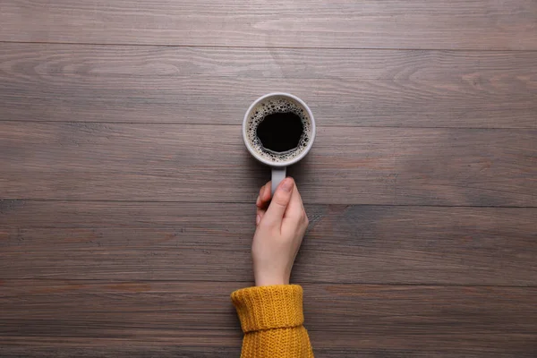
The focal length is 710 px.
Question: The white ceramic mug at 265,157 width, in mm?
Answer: 81 millimeters

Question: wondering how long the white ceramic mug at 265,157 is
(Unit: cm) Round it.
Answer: 11 centimeters

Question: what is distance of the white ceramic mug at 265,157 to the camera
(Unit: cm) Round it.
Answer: 81 centimeters

